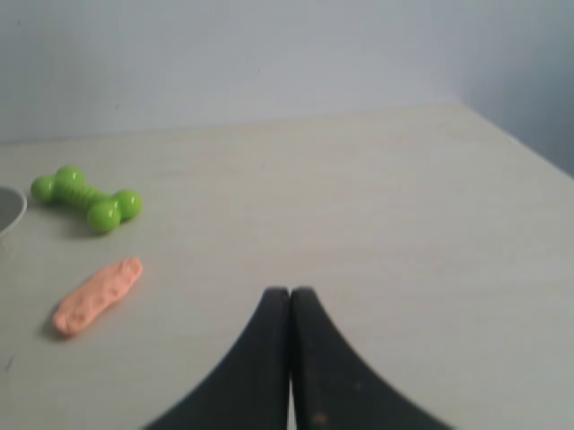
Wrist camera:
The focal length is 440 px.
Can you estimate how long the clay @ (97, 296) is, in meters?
0.085

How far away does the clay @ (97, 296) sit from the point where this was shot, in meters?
0.365

